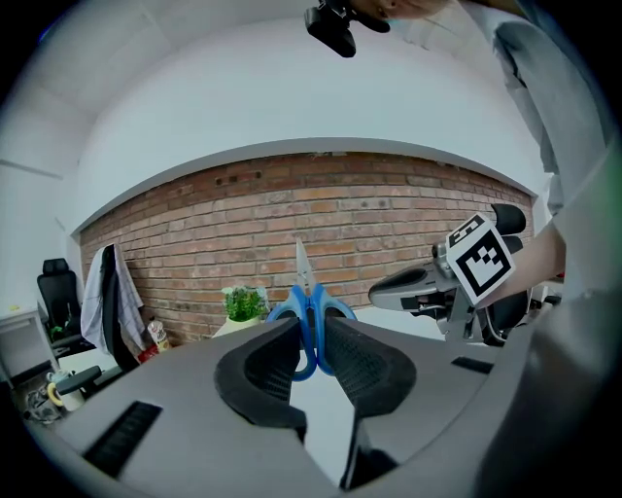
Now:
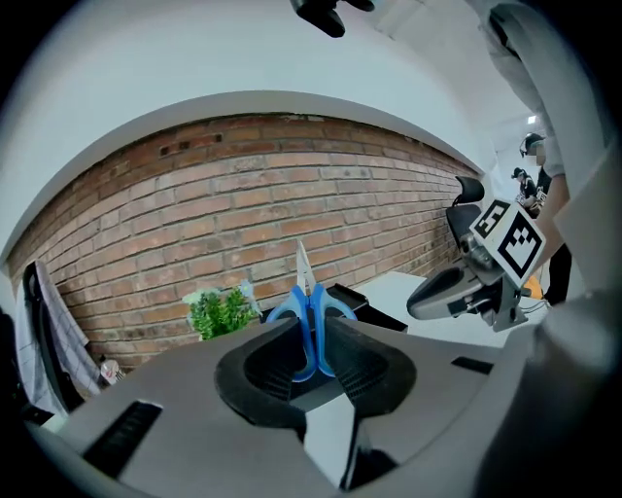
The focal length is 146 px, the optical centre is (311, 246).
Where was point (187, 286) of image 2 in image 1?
[228, 281]
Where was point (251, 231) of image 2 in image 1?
[277, 250]
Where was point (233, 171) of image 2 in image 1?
[268, 203]
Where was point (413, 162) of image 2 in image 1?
[444, 189]
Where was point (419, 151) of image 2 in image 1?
[453, 175]
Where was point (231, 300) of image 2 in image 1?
[252, 296]
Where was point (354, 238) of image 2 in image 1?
[364, 264]
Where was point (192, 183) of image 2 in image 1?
[239, 209]
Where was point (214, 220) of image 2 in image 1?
[252, 238]
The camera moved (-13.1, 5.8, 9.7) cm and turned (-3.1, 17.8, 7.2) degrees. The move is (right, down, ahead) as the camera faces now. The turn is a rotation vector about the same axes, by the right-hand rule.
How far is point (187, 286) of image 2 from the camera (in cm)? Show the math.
Match in image 1: (228, 281)
Lens distortion: too large to triangulate
Depth by eye ≈ 37.1 cm
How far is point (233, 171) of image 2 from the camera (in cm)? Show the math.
Match in image 1: (268, 203)
Lens distortion: too large to triangulate
Depth by eye ≈ 40.7 cm
